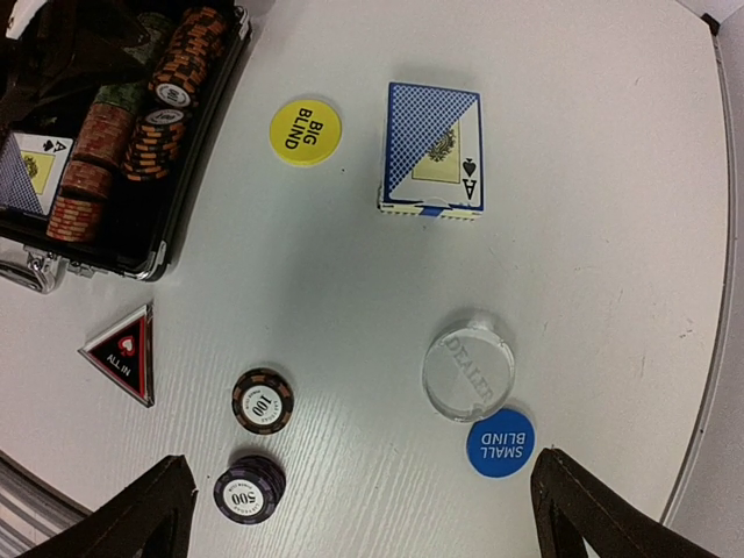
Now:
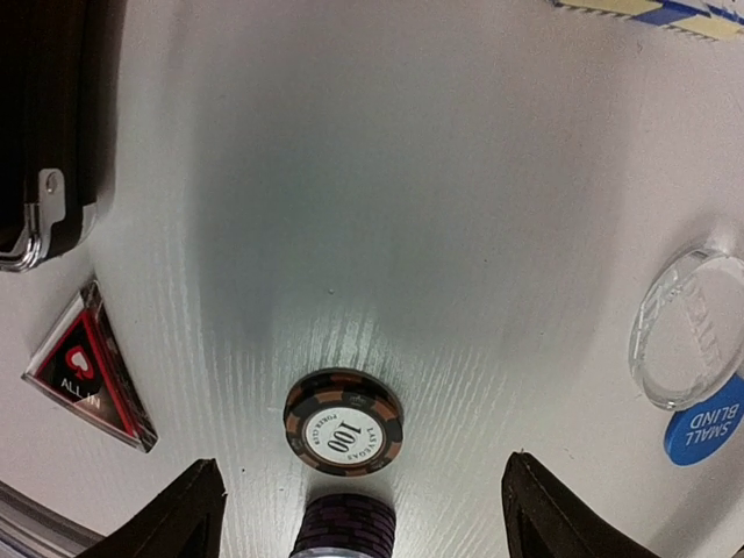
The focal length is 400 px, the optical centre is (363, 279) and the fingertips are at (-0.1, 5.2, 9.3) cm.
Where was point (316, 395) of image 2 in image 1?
[252, 377]
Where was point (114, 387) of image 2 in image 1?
[143, 364]
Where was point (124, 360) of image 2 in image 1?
[153, 353]
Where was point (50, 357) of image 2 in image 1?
[106, 341]
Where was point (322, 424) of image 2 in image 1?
[252, 395]
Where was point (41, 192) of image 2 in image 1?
[159, 249]
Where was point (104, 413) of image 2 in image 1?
[130, 379]
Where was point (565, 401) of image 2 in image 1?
[385, 406]
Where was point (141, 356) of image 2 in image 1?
[164, 351]
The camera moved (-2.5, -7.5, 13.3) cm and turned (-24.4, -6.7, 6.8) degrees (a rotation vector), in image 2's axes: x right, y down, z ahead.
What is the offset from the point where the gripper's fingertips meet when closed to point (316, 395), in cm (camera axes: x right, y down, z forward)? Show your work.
Match in image 1: (252, 377)
Lens distortion: small
With the camera's turn undone = (252, 377) rotated by (24.4, 6.7, -6.8) degrees = (305, 213)
Shift in y = 213 − 395 = -182 px
Pixels from centre = 213 − 279 = -66 px
Depth = (focal length × move down − pixels from centre × move ahead) ÷ shift = (400 × (-7.5) − (-66) × 13.3) ÷ (-182) = (-3000 − (-877.8)) ÷ (-182) = -2122.2 ÷ (-182) = 11.7 cm
Right of the camera = (x − centre x) × depth ÷ focal length = (316 − 363) × 11.7 ÷ 400 = -1.4 cm
Down from the camera = (y − centre y) × depth ÷ focal length = (395 − 279) × 11.7 ÷ 400 = 3.4 cm
Offset = (right, down, depth) − fingertips = (-1.4, 3.4, 11.7) − (-0.1, 5.2, 9.3) = (-1.3, -1.8, 2.4) cm
Would closing now pinch that exact spot? no
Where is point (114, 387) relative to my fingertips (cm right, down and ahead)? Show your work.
Match in image 1: (143, 364)
Lens distortion: significant, but it mostly cancels in the depth
With the camera's turn undone = (143, 364) rotated by (24.4, 6.7, -6.8) degrees = (204, 213)
Shift in y = 213 − 387 = -174 px
Pixels from centre = 213 − 279 = -66 px
Depth = (focal length × move down − pixels from centre × move ahead) ÷ shift = (400 × (-7.5) − (-66) × 13.3) ÷ (-174) = (-3000 − (-877.8)) ÷ (-174) = -2122.2 ÷ (-174) = 12.2 cm
Right of the camera ≈ -9.0 cm
Down from the camera ≈ 3.9 cm
Offset = (right, down, depth) − fingertips = (-9.0, 3.9, 12.2) − (-0.1, 5.2, 9.3) = (-8.9, -1.3, 2.9) cm
Would closing now pinch that exact spot? no
